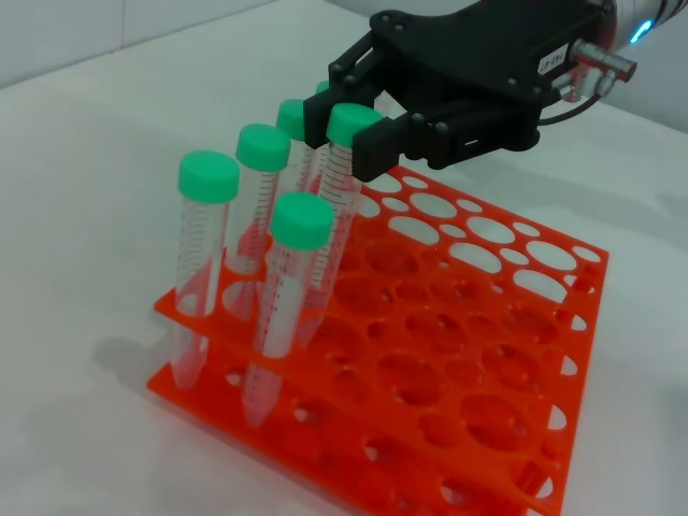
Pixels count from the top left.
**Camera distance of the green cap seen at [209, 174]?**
That's 22.2 centimetres.

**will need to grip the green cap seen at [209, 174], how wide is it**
Approximately 1.9 centimetres.

